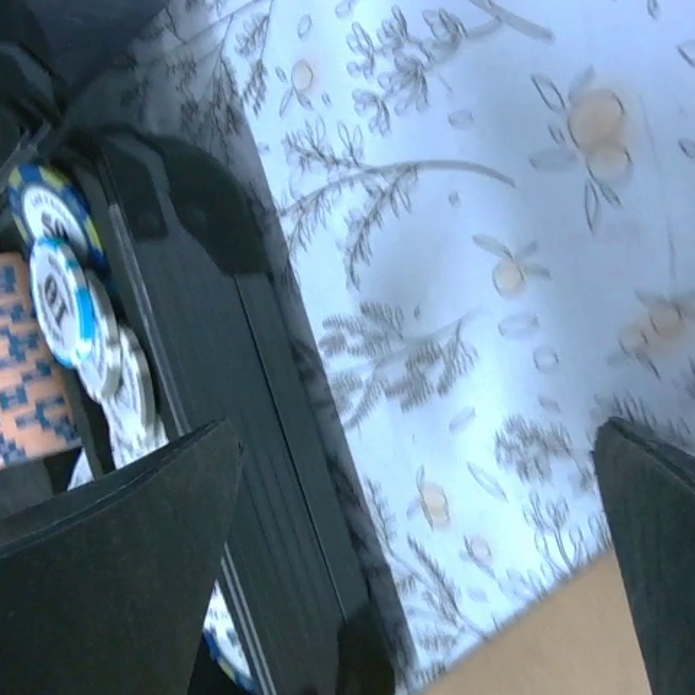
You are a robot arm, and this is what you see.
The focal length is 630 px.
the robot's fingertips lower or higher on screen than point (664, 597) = higher
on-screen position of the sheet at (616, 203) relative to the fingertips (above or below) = above
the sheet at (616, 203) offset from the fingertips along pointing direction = 0.03 metres
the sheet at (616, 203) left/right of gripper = right
